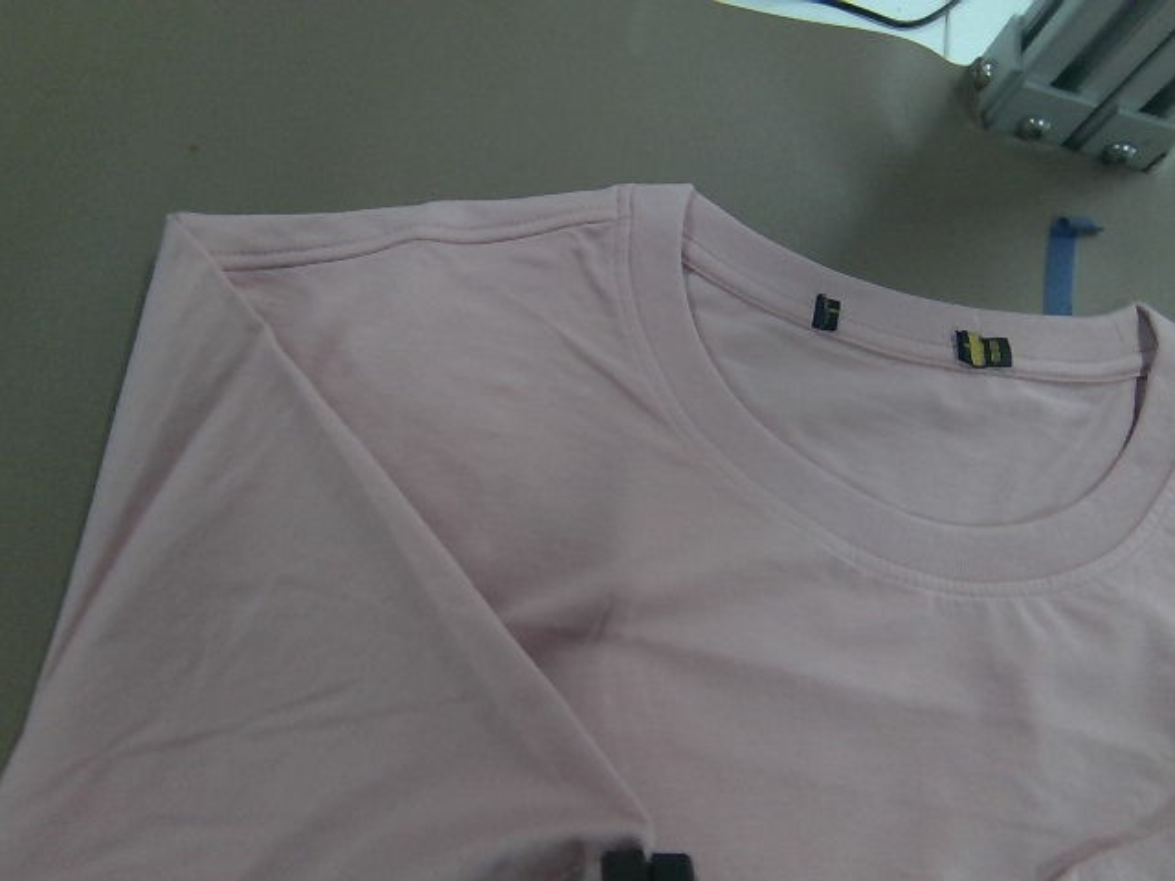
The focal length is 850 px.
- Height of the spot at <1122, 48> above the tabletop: 45 millimeters
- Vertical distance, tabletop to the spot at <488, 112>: 0 millimeters
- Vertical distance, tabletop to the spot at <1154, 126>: 22 millimeters
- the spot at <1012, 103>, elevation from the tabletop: 15 millimeters
